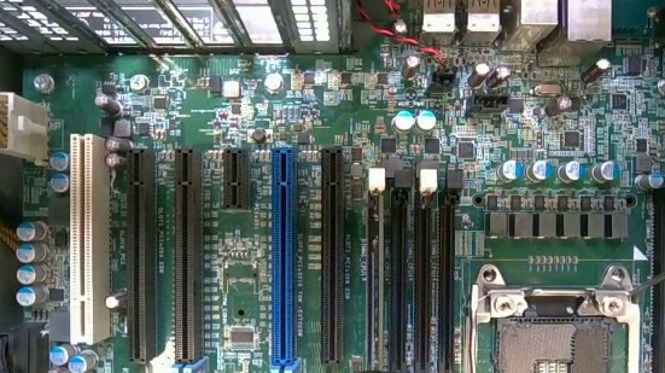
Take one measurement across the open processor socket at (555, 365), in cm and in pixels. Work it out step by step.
Real size: about 6.5 cm
Edges: (493, 366), (639, 364)
Size in pixels = sqrt((639 - 493)^2 + (366 - 364)^2) = 146 px
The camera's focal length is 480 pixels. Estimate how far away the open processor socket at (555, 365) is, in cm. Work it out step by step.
Distance = focal length * real size / size in pixels = 480 * 6.5 / 146 = 21.4 cm
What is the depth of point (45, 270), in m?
0.203
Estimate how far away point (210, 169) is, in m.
0.206
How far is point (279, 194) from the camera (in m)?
0.198
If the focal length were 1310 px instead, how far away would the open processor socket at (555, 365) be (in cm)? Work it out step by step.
Distance = focal length * real size / size in pixels = 1310 * 6.5 / 146 = 58.3 cm
